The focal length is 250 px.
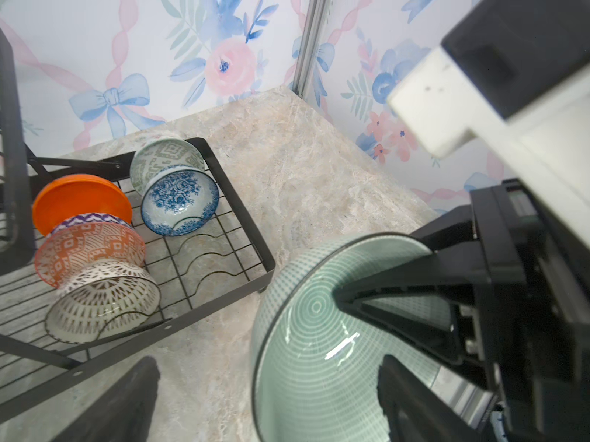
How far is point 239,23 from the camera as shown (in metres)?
0.538

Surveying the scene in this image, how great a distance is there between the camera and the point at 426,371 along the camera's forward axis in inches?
6.15

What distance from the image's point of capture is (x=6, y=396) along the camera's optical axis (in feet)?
0.806

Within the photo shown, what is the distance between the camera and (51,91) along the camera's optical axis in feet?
1.238

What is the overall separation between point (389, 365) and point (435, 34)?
2.000 feet

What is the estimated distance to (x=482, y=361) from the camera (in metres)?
0.116

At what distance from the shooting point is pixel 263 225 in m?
0.462

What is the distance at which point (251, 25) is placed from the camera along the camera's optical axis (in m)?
0.559

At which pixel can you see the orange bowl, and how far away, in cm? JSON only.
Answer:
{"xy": [80, 198], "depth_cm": 31.9}

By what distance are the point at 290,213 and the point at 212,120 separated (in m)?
0.306

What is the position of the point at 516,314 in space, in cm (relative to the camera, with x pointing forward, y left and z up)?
(10.4, -8.4, -3.3)

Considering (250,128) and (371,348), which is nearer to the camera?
(371,348)

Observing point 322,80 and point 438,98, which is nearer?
point 438,98

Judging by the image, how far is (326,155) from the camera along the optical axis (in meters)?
0.611

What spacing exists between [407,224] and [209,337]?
1.439 ft

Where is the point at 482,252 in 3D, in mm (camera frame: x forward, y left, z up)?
(109, -75, -12)

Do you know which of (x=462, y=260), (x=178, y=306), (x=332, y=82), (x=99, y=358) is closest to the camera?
(x=462, y=260)

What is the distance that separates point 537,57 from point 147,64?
1.890ft
